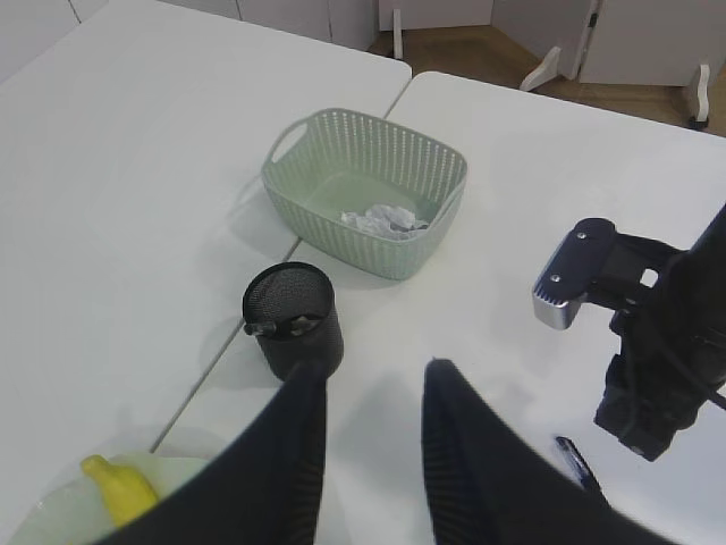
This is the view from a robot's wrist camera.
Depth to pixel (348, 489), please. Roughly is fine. ~50 cm.
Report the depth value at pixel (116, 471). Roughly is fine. ~45 cm.
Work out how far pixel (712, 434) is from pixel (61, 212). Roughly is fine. ~77 cm.
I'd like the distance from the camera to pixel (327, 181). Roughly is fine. ~72 cm.
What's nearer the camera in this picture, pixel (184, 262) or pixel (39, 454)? Pixel (39, 454).
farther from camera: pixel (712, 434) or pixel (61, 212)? Pixel (61, 212).
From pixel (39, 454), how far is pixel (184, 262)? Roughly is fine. ~24 cm.
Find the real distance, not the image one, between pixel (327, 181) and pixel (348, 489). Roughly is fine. ~38 cm.
